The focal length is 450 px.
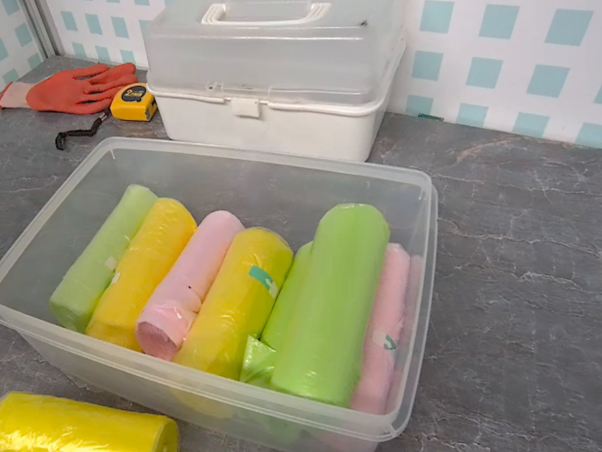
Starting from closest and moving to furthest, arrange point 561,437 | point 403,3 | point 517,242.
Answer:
1. point 561,437
2. point 517,242
3. point 403,3

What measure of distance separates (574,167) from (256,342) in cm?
38.4

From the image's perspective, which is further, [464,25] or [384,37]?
[464,25]

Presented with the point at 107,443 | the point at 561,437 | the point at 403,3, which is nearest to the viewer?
the point at 107,443

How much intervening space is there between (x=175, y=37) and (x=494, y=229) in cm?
36.8

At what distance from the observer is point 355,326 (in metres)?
0.283

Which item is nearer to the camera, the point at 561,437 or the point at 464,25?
the point at 561,437

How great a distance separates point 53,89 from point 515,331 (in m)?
0.680

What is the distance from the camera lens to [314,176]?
390mm

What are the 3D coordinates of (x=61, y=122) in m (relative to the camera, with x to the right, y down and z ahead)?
(-0.353, -0.142, 0.624)

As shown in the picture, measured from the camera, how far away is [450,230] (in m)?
0.456

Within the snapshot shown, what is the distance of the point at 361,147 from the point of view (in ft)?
1.680

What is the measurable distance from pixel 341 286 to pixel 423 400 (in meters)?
0.111

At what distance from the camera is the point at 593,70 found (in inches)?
21.19

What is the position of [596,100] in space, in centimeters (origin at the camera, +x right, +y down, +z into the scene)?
(29.8, -11.6, 55.1)

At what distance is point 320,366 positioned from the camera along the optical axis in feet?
0.833

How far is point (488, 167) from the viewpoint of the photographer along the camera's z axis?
0.520 m

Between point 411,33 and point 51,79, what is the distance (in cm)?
53.5

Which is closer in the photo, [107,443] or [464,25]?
[107,443]

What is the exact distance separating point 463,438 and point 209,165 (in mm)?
285

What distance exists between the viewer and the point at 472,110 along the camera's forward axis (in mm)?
601

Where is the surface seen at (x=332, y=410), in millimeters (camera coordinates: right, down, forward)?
(15, 89, 228)

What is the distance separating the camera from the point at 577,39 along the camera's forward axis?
20.80 inches
